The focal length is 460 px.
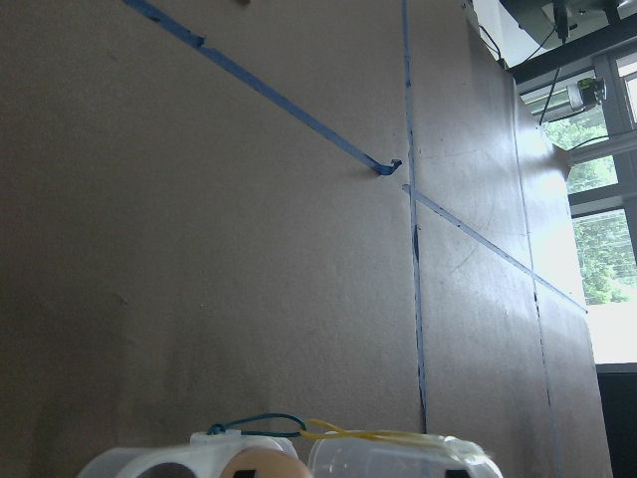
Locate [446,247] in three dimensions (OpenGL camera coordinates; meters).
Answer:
(0.143, -0.006, -0.520)

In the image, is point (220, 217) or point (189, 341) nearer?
point (189, 341)

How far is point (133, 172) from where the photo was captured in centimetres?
23.6

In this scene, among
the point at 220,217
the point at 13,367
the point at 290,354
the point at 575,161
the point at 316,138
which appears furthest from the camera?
the point at 575,161

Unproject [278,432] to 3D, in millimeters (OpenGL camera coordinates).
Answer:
(-24, -114, -275)

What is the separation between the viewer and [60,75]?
8.50 inches

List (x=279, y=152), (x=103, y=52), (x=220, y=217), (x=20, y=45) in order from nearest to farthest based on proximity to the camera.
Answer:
(x=20, y=45), (x=103, y=52), (x=220, y=217), (x=279, y=152)

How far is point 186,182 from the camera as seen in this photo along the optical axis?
0.855 feet

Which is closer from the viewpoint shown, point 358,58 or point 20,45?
point 20,45

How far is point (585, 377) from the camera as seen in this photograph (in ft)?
3.058

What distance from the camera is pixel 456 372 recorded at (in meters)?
0.479

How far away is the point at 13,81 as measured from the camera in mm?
199

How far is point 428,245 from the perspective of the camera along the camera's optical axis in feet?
1.590

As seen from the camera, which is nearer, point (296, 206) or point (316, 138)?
point (296, 206)

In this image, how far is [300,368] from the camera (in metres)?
0.302

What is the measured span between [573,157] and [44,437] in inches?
50.25

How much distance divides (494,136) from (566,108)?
0.507 metres

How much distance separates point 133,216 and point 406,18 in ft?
1.519

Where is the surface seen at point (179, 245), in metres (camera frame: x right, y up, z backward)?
(-0.075, -0.002, -0.249)

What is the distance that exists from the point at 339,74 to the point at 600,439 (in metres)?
0.936

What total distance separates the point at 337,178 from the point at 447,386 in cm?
23.7

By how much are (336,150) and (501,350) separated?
0.368 metres

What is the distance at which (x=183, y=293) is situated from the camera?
24.5 cm
